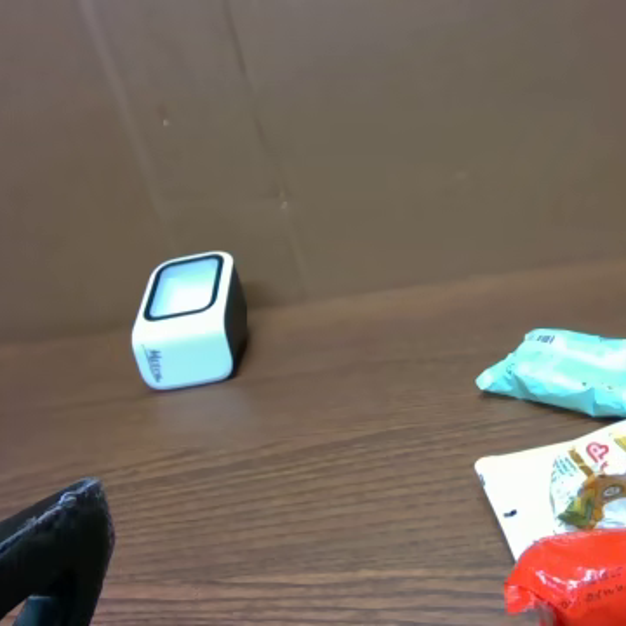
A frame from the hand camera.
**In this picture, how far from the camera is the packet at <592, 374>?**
38.7 centimetres

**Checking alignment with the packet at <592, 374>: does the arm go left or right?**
right

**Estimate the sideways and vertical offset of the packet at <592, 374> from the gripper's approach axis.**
14.3 centimetres to the right; 13.0 centimetres down

